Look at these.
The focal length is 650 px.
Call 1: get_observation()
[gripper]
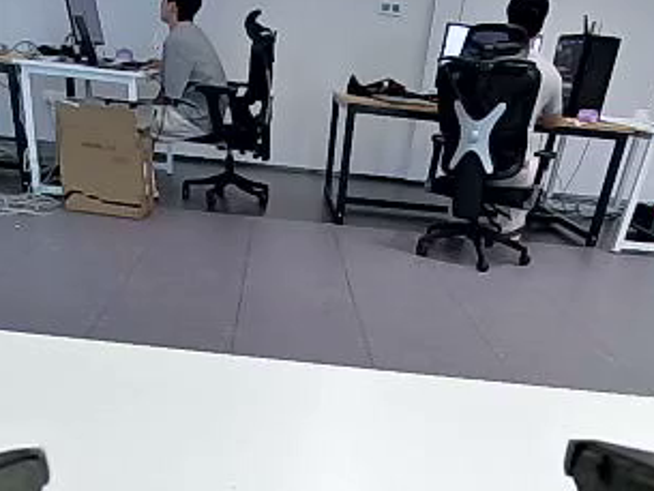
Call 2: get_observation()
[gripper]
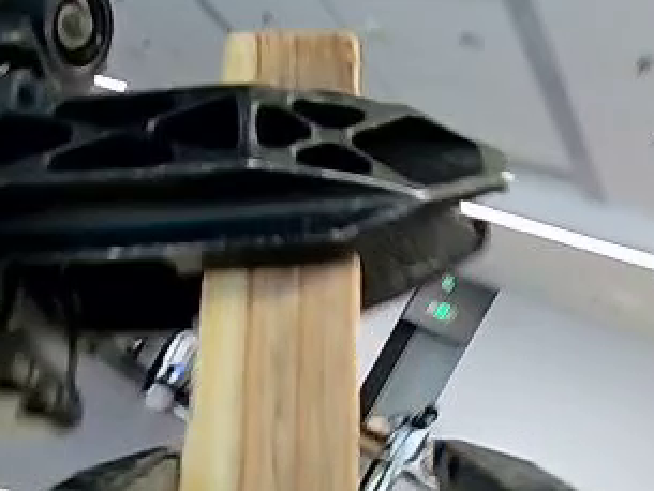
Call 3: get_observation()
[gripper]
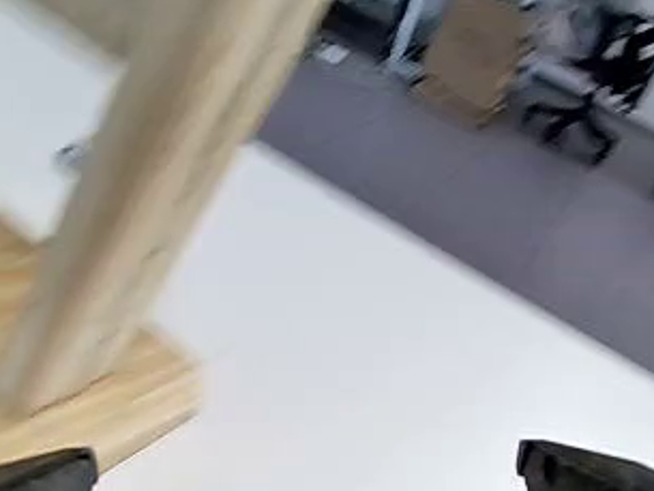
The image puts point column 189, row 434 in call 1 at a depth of 30.5 cm.
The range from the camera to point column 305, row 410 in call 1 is 33.4 cm.
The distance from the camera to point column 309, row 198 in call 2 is 11.0 cm.
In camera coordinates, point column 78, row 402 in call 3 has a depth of 19.1 cm.
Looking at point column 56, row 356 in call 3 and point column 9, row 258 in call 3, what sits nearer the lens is point column 56, row 356 in call 3.
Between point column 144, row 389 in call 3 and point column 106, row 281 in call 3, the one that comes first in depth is point column 106, row 281 in call 3.
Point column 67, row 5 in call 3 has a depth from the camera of 14.9 cm.
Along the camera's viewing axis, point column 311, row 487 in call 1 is 27.3 cm out.
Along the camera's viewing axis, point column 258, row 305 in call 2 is 10.6 cm out.
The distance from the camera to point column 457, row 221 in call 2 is 12.0 cm.
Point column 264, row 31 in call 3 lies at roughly 13.8 cm from the camera.
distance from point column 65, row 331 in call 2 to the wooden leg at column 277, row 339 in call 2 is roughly 4.5 cm
